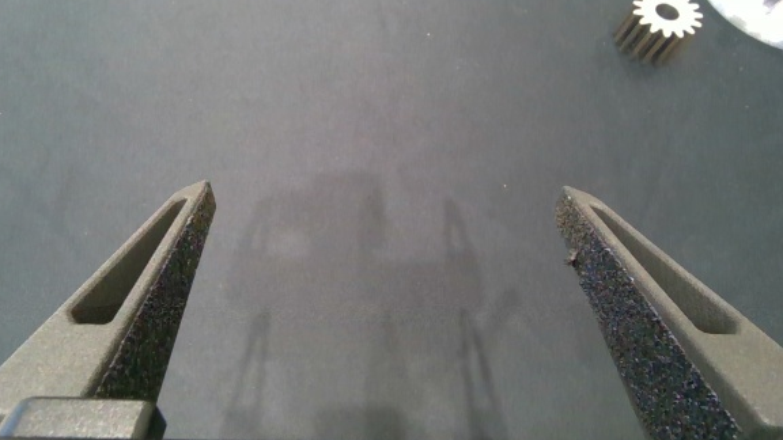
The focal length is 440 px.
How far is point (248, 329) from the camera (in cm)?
22.6
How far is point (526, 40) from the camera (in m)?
0.298
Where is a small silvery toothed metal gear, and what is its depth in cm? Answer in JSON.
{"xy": [661, 25], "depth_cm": 27.1}
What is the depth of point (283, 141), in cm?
26.9
